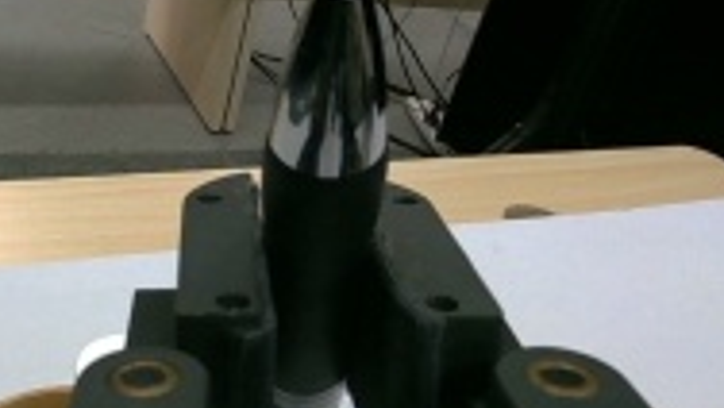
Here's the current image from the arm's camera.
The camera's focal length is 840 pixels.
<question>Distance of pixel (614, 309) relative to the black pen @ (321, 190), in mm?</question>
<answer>400</answer>
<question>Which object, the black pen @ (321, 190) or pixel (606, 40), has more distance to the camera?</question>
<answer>pixel (606, 40)</answer>
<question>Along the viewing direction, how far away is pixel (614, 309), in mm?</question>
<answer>459</answer>
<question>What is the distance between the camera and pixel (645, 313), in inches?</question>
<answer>18.3</answer>
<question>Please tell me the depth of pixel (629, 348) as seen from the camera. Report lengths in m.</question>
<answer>0.435</answer>
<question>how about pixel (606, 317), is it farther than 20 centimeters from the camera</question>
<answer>Yes</answer>
